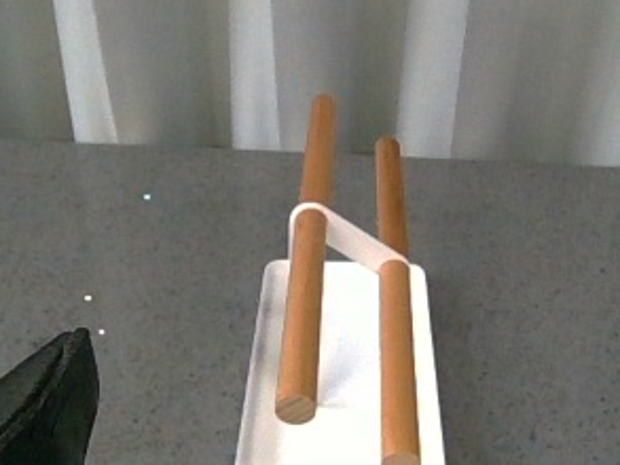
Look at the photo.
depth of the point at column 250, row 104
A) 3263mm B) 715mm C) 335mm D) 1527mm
B) 715mm

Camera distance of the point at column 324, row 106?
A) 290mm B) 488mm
B) 488mm

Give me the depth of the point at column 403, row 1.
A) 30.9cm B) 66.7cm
B) 66.7cm

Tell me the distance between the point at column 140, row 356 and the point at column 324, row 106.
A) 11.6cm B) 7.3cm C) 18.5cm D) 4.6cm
C) 18.5cm

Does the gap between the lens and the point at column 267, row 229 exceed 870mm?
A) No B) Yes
A) No

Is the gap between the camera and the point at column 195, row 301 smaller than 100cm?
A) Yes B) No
A) Yes

